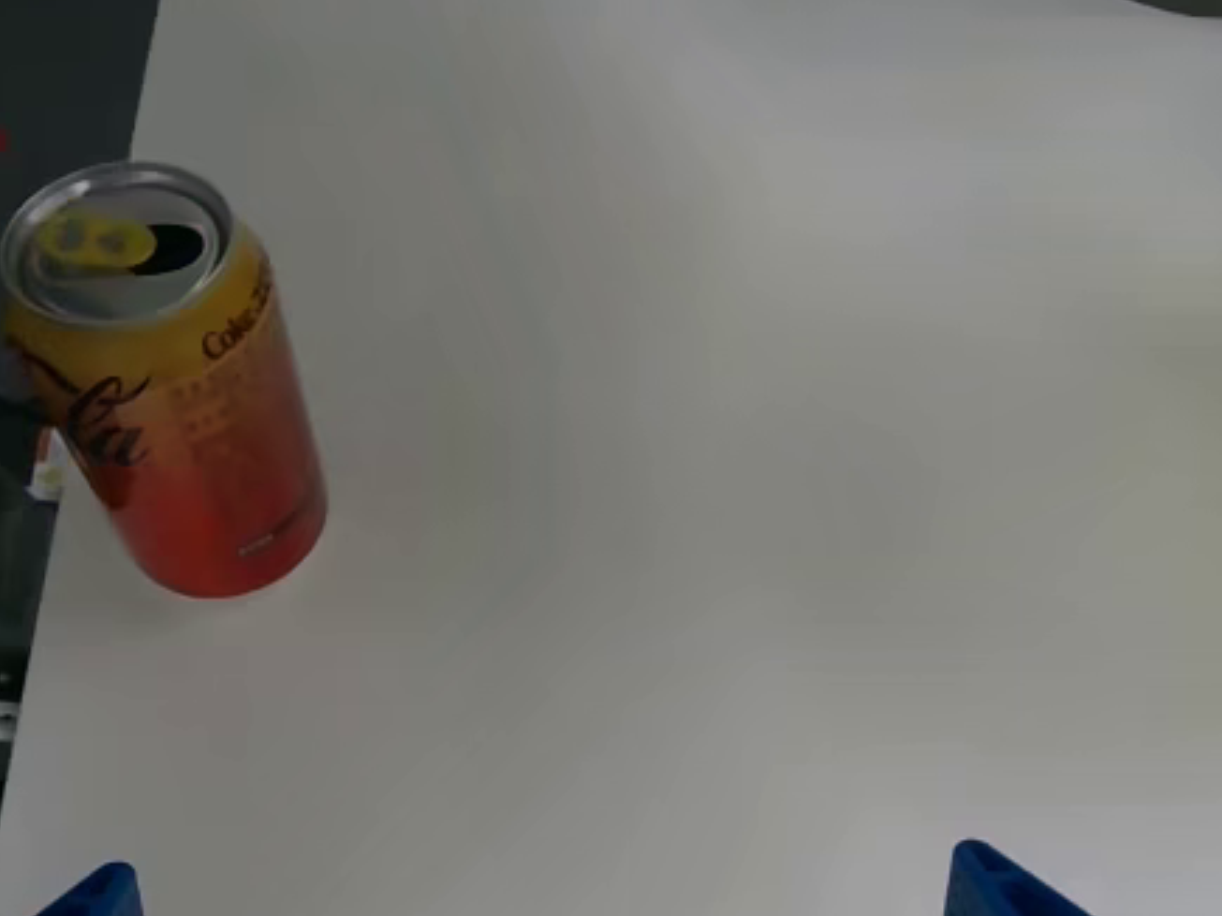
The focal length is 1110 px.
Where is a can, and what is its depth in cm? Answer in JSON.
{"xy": [161, 341], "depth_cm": 24.9}
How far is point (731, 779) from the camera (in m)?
0.324
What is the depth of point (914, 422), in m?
0.399
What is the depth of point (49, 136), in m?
1.702
